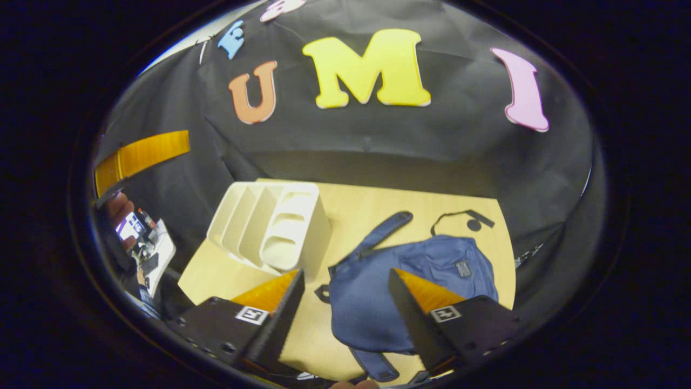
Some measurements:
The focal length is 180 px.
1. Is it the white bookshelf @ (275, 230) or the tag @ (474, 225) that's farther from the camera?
It would be the tag.
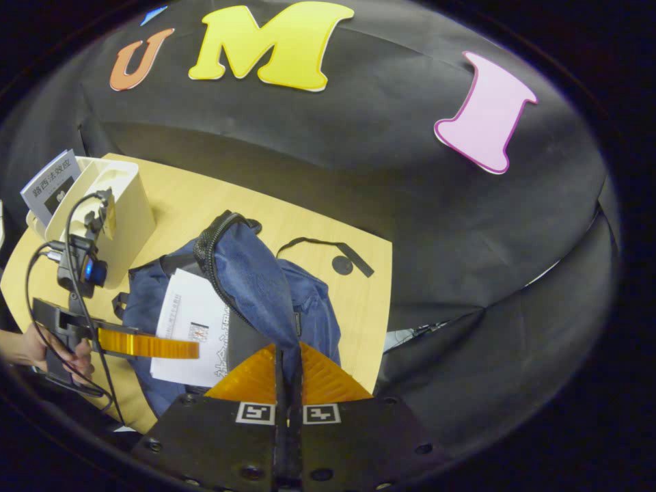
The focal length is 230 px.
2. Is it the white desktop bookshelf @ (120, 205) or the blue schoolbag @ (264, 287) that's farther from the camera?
It would be the white desktop bookshelf.
